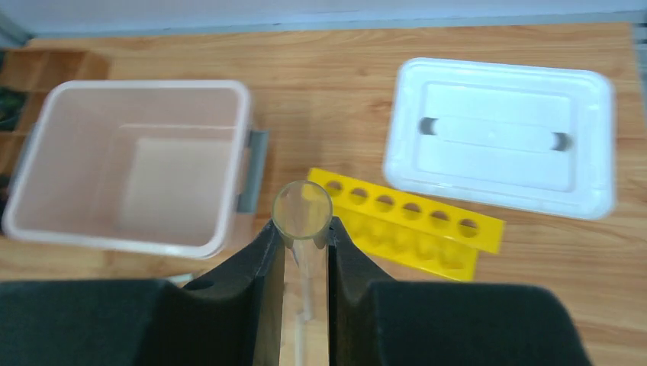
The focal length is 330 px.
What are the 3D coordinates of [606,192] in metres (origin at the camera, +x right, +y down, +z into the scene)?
(0.373, 0.015, 0.424)

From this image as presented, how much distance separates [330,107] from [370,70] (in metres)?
0.091

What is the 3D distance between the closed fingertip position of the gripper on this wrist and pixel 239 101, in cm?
32.0

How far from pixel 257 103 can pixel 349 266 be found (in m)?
0.506

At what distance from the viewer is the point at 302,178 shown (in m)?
0.505

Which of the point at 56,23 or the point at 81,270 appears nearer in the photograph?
the point at 81,270

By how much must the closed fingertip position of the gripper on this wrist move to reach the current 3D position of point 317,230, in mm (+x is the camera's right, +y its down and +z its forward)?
(5, -2, -31)

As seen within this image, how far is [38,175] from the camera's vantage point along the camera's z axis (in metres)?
0.421

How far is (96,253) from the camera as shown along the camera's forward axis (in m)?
0.524

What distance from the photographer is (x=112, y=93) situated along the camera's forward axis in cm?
43.9

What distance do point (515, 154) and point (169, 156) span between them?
537 mm

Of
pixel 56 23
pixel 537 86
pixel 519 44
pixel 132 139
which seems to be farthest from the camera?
pixel 56 23

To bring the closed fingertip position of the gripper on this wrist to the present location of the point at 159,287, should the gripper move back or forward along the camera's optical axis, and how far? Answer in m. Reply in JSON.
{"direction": "back", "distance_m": 0.116}

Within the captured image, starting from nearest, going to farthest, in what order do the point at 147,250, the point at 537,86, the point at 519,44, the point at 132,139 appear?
the point at 147,250
the point at 537,86
the point at 519,44
the point at 132,139

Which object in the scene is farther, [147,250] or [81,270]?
[81,270]

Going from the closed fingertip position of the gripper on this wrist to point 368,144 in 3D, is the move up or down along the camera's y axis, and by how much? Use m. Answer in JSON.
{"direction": "up", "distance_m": 0.076}

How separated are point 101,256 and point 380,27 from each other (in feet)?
1.956

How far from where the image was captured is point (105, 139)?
1.685ft

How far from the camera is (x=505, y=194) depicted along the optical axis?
1.471 feet

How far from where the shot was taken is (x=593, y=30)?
19.63 inches

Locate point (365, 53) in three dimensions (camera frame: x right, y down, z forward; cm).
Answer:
(7.6, -21.4, 54.9)

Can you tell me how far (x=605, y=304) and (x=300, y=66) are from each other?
21.35 inches

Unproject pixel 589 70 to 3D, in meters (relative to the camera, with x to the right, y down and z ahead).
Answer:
(0.399, -0.164, 0.482)

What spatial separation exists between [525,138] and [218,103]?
432mm

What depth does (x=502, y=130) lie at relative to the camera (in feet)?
1.557

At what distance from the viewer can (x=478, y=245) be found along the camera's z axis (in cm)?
35.5
